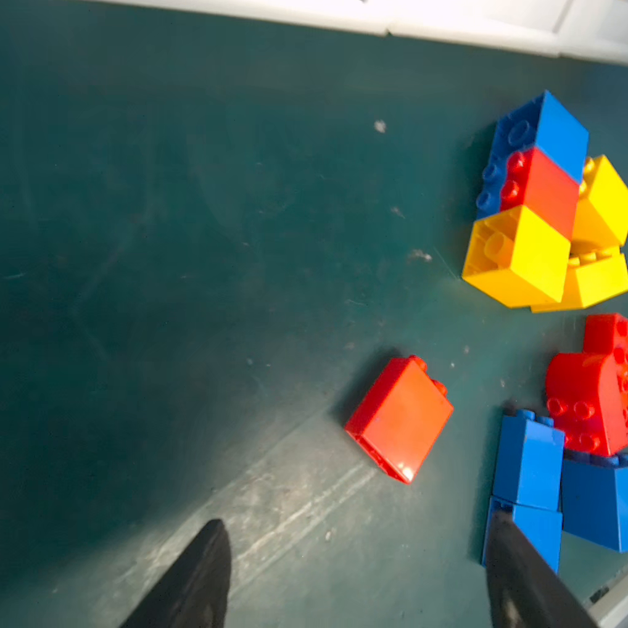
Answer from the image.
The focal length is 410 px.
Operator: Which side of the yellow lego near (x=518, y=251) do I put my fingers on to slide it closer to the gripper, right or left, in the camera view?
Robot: right
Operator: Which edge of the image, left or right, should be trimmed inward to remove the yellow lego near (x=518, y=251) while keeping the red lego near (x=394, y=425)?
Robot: right
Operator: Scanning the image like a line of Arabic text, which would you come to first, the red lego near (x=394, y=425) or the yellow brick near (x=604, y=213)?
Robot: the yellow brick
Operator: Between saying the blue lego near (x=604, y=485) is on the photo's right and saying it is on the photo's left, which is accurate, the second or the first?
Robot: the first
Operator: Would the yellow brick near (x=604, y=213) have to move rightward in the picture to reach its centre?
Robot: no
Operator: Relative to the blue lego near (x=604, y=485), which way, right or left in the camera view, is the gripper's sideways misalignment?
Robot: left
